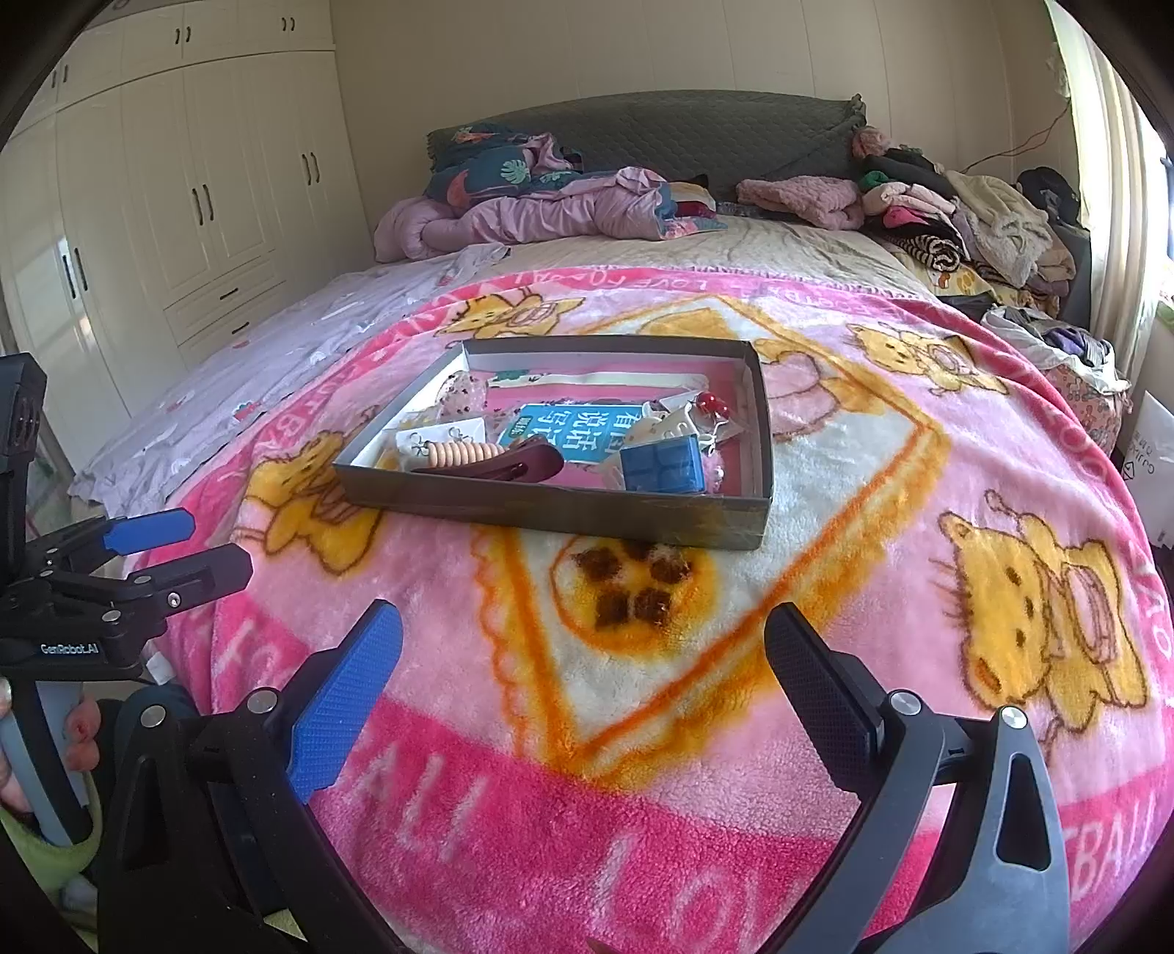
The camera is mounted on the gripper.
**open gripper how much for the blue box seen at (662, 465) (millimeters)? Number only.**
27

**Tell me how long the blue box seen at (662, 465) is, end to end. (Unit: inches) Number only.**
1.7

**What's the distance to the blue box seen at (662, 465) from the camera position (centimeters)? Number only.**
24.0

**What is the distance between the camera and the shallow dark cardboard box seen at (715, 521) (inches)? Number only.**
9.4

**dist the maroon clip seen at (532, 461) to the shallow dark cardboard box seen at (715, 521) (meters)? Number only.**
0.129

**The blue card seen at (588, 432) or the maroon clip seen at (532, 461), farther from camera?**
blue card

